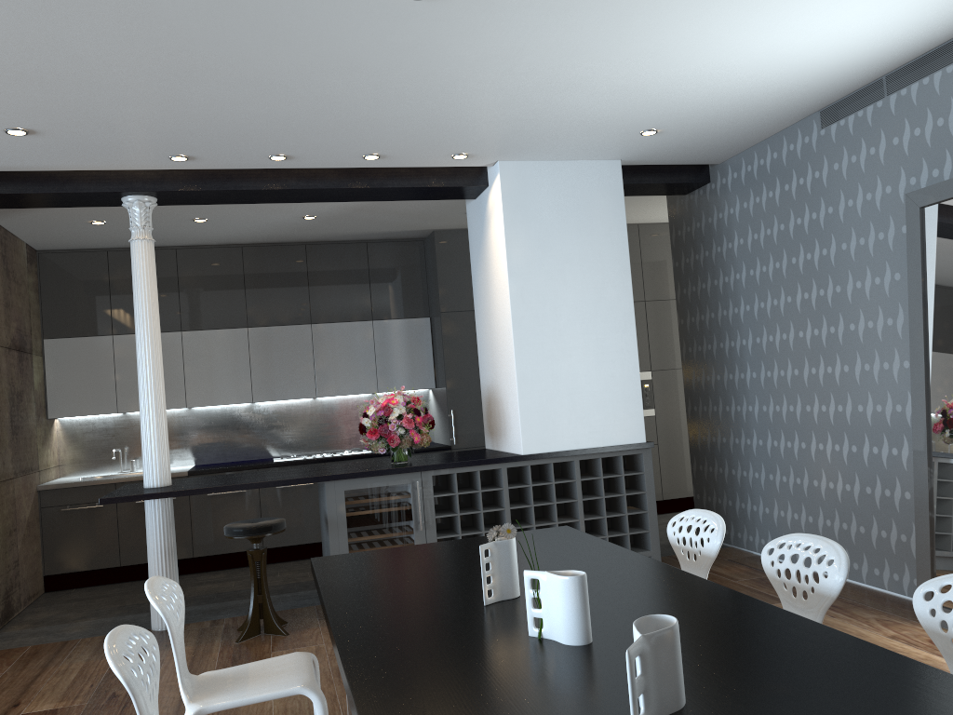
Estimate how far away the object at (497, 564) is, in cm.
264.2
